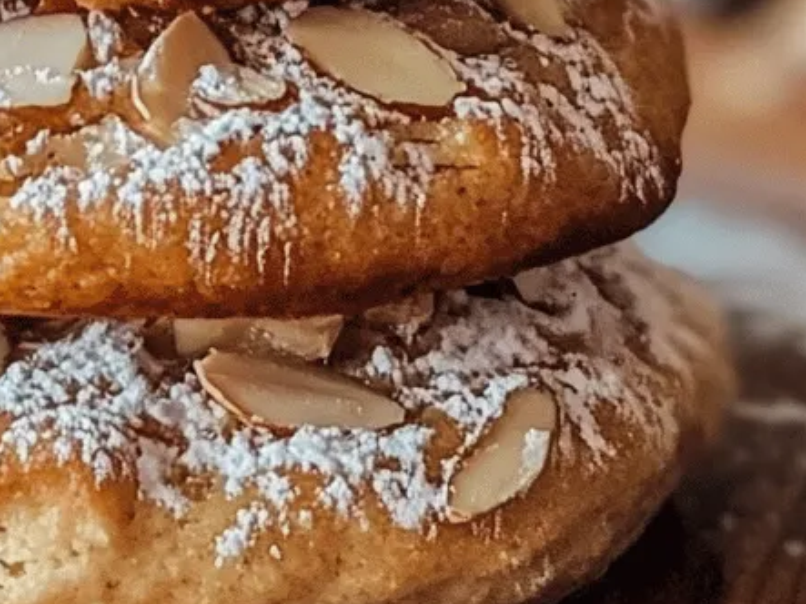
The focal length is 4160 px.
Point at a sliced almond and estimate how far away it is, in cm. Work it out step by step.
Pixel: (293, 395)
Opposite edges: (199, 375), (406, 419)
Span in pixels = √((406 − 199)² + (419 − 375)²) = 212 px
Real span ≈ 1.4 cm
Depth = focal length × real span / span in pixels = 4160 × 1.4 / 212 = 27.5 cm
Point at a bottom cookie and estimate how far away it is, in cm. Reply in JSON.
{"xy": [130, 450], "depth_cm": 27.2}
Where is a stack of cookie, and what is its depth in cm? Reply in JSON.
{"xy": [106, 40], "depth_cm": 27.2}
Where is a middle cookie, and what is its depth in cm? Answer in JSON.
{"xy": [137, 130], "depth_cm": 26.8}
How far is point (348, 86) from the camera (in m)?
0.272
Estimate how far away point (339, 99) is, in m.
0.271
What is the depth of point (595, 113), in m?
0.278
